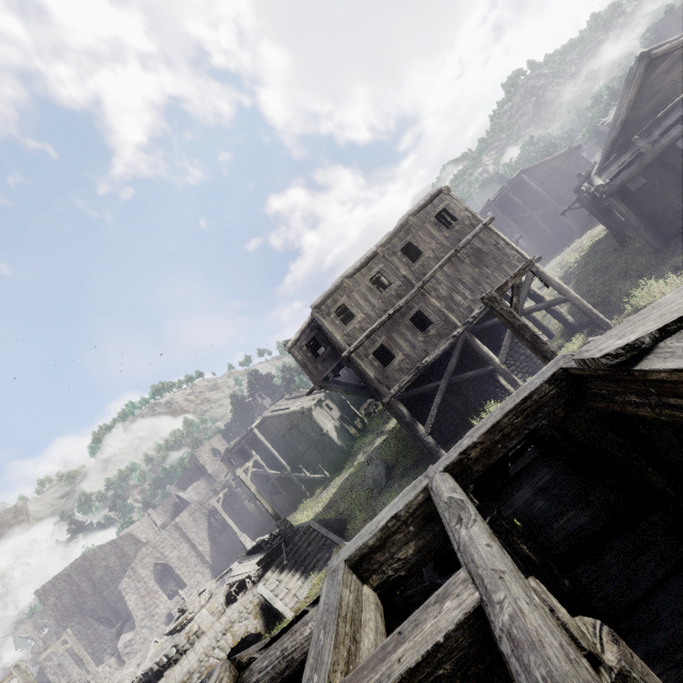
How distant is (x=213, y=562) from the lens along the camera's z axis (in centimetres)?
3662

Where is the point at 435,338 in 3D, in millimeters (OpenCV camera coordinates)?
(4438, -125, 16047)

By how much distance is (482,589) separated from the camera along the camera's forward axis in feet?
8.23

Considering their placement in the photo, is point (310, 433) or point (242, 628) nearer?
point (242, 628)

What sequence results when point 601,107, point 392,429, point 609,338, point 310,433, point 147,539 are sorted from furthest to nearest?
point 147,539
point 601,107
point 310,433
point 392,429
point 609,338

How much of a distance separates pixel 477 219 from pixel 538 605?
56.1 feet

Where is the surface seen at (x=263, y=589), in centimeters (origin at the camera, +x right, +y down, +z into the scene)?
(-359, 1136, 1563)

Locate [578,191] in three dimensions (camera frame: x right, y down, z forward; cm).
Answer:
(1912, -1207, 2750)

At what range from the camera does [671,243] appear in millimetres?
17891

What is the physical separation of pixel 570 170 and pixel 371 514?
46602mm

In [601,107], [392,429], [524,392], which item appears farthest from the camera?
[601,107]

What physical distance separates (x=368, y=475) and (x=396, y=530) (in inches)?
642

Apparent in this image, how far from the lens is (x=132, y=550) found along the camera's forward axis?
49812mm

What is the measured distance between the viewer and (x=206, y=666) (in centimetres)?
1376

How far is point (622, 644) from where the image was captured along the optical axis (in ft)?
8.05

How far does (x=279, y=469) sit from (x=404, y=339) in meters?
28.2

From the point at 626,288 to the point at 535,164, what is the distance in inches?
1374

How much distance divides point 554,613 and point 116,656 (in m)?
44.4

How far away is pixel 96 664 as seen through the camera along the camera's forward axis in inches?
1430

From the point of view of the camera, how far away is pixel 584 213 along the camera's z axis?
4225 cm

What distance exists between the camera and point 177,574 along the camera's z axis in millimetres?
35125

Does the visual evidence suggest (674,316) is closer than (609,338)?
Yes

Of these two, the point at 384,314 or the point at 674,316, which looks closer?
the point at 674,316
